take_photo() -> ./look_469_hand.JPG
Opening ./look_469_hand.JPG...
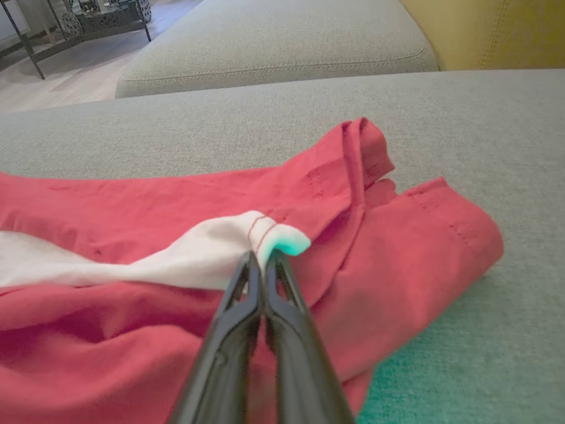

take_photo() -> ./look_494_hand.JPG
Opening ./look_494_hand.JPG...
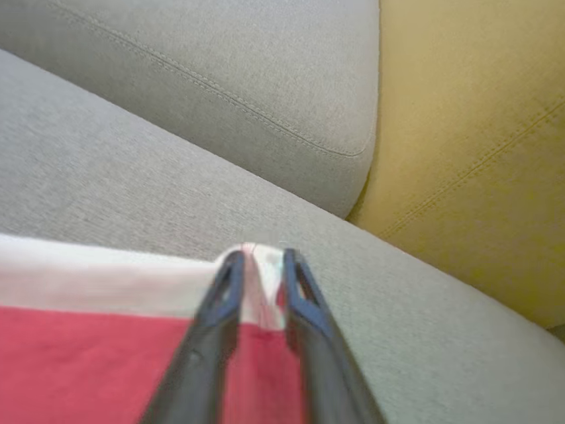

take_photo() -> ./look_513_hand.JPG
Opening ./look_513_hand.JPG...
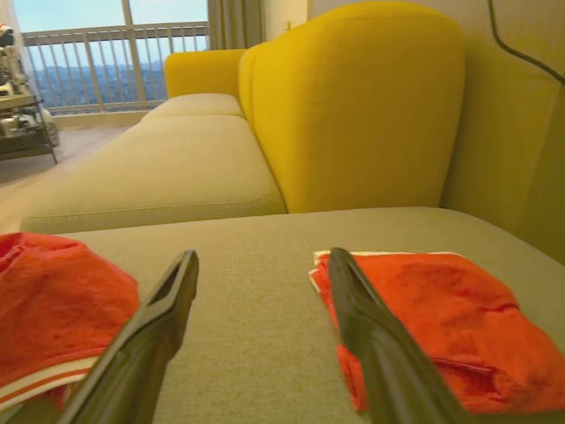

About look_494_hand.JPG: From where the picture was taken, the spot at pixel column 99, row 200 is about 17.6 centimeters away.
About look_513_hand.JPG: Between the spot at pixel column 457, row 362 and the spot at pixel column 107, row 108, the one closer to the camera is the spot at pixel column 457, row 362.
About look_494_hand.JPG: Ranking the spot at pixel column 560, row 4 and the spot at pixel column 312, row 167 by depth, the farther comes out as the spot at pixel column 312, row 167.
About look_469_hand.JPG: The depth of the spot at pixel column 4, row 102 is 154.2 centimeters.
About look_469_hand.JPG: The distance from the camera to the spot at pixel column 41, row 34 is 236.8 centimeters.
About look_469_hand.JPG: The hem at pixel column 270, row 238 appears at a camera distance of 10.0 centimeters.
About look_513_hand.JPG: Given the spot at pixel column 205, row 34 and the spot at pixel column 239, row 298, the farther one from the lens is the spot at pixel column 205, row 34.
